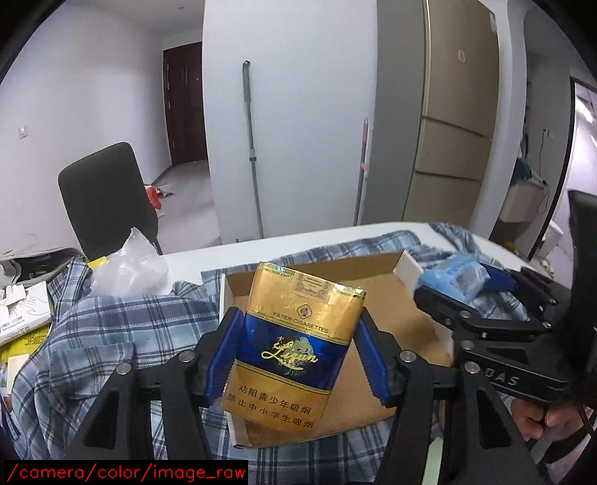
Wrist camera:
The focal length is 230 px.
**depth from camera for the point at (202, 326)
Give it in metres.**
0.226 m

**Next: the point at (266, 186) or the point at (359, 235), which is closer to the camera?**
the point at (359, 235)

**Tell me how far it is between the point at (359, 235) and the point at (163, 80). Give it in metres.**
4.091 m

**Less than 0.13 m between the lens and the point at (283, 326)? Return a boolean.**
true

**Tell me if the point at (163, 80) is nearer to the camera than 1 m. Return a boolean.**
false

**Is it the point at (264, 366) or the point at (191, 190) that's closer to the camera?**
the point at (264, 366)

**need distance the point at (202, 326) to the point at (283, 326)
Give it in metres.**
0.164 m

